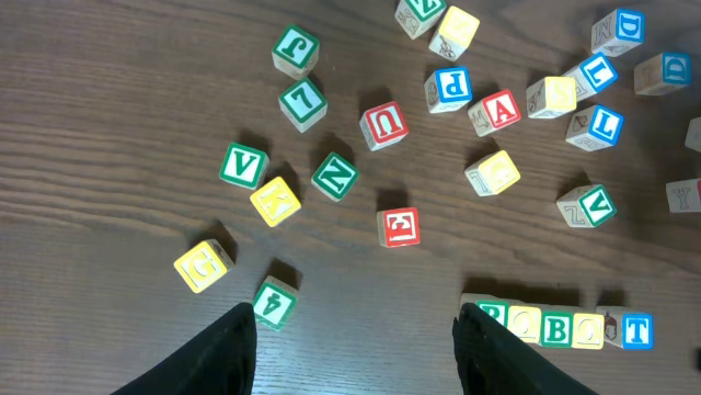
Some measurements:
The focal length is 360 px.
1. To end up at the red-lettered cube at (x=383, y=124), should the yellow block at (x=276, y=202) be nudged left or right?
right
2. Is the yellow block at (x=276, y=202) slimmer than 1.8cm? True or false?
false
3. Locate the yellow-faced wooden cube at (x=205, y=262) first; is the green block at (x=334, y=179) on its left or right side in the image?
right
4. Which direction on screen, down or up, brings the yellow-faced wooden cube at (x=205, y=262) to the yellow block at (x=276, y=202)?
up
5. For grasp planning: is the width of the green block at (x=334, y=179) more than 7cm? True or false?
false
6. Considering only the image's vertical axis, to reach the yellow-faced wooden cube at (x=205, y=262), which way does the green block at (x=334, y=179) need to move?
down
